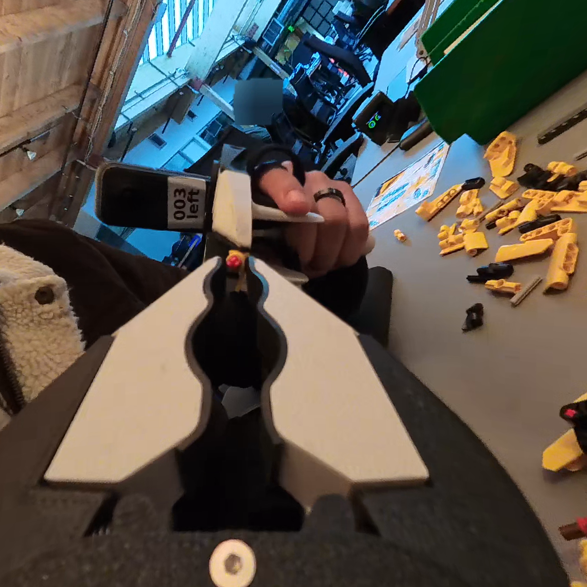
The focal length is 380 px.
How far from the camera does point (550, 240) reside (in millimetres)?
277

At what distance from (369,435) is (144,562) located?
0.141 ft

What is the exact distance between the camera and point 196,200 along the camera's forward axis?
29.0 cm

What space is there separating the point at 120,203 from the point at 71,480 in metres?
0.240

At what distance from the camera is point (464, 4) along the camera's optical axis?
0.531 meters

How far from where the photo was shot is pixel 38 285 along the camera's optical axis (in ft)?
0.943

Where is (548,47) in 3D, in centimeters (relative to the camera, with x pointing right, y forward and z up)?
(21.9, 37.9, 21.5)

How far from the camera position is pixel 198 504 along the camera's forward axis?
31.6 cm

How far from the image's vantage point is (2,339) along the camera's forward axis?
275 millimetres

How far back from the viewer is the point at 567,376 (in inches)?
8.59

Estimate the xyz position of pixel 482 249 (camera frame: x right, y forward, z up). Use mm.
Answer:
(149, 338, 34)

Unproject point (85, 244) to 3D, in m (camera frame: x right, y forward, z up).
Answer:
(-0.235, 0.401, 0.055)

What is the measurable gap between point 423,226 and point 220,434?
30.7 cm

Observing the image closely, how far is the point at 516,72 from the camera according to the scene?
1.295 ft

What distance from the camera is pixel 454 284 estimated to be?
337 millimetres
